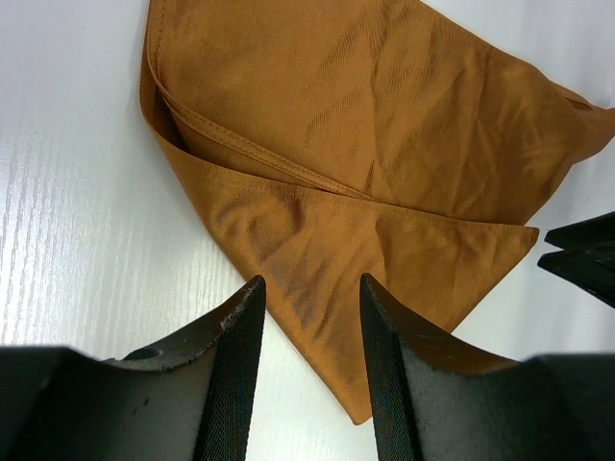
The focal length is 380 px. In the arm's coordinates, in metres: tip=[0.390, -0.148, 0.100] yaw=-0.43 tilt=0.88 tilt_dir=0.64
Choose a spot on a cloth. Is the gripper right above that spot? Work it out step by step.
Cloth: at (344, 138)
Going straight down, the gripper lands at: (242, 249)
Error right in the image ≈ 0.074 m
Error up in the image ≈ 0.066 m
Image right, in the arm's axes = (cos(yaw), sin(yaw)) = (cos(-0.43), sin(-0.43)) = (0.909, -0.417)
Image up, in the arm's axes = (-sin(yaw), cos(yaw)) = (0.417, 0.909)
Move = error right × image right + error up × image up = 0.074 × (0.909, -0.417) + 0.066 × (0.417, 0.909) = (0.095, 0.029) m
New position = tip + move = (0.390, -0.148) + (0.095, 0.029) = (0.485, -0.119) m
Distance to move = √(0.095² + 0.029²) = 0.099 m
Lined up (within 0.02 m)? 0.099 ≥ 0.02, so no
